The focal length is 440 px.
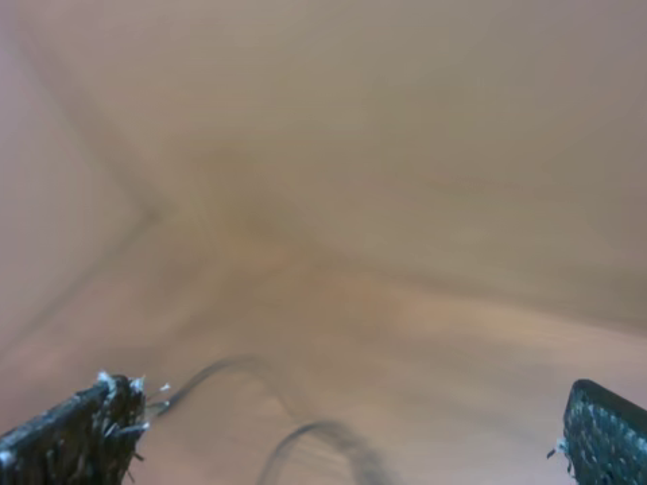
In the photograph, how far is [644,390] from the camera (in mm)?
443

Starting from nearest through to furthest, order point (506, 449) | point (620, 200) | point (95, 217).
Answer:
point (620, 200), point (506, 449), point (95, 217)

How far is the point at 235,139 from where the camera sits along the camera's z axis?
0.61m

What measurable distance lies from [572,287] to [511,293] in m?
0.07

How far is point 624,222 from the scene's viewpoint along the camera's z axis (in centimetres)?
38.9

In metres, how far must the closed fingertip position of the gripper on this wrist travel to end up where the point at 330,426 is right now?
0.48

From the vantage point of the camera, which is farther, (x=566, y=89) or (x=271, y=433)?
(x=271, y=433)

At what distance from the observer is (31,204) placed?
813 mm

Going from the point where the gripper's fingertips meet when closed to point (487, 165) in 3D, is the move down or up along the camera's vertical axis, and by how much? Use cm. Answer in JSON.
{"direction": "up", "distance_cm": 11.2}

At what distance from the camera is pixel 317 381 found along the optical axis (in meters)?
0.59

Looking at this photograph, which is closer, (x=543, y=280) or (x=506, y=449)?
(x=506, y=449)

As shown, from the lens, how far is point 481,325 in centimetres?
56.3

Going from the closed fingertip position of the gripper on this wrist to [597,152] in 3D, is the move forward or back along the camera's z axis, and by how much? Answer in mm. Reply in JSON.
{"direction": "forward", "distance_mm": 265}

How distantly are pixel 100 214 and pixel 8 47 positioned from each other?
30.9cm

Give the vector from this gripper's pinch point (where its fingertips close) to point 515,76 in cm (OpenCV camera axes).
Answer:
(15.4, -17.5, 26.0)

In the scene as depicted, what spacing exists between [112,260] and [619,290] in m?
0.89

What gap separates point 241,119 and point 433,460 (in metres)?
0.47

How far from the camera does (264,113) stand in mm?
548

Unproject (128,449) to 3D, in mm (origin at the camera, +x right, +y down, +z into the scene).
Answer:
(-39, 42, 91)

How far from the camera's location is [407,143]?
46.4 centimetres

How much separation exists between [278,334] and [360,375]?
0.16 meters

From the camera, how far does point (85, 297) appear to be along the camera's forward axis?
923 millimetres

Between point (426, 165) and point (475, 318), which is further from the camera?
point (475, 318)

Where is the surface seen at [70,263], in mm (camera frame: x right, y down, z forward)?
(-488, 40, 886)

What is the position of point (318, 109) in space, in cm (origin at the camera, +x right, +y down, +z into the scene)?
(-0.4, -15.1, 49.8)

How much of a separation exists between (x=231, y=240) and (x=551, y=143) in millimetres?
578

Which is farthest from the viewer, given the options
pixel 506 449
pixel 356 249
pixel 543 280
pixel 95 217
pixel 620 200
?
pixel 95 217
